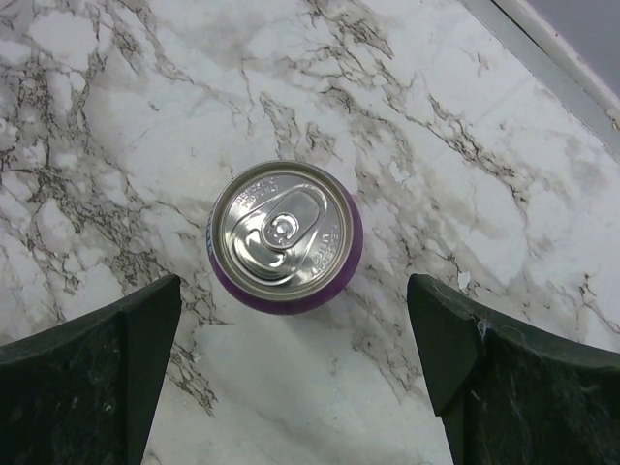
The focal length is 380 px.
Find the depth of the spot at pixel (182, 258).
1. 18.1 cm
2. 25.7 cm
2
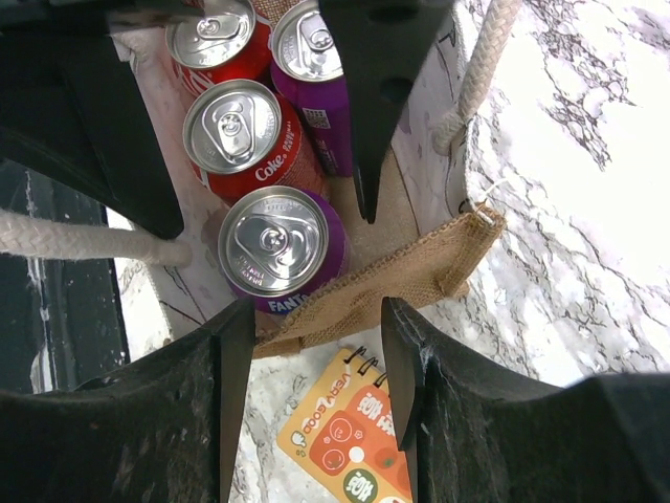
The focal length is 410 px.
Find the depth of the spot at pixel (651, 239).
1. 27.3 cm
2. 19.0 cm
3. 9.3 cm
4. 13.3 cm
1
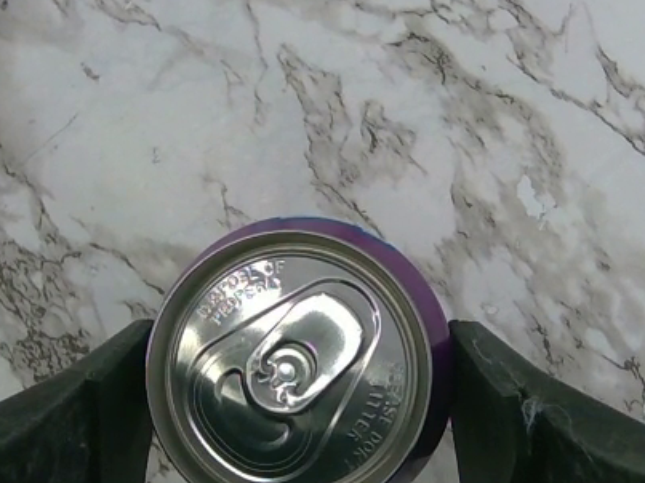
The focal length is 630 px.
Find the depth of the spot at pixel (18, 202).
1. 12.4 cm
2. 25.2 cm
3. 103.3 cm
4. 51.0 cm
2
